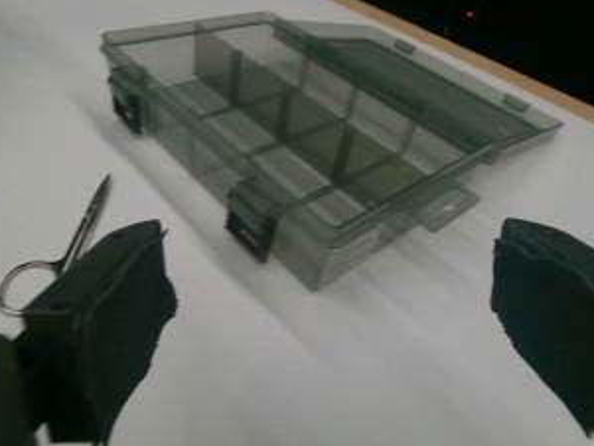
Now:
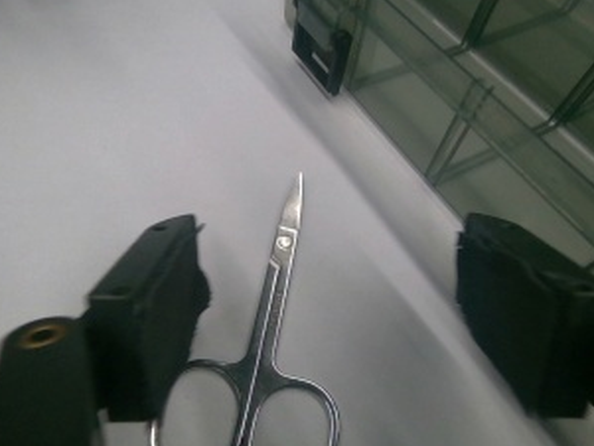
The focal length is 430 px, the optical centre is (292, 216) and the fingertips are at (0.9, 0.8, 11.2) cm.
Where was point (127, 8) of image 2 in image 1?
[1, 91]
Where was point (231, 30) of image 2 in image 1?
[75, 103]
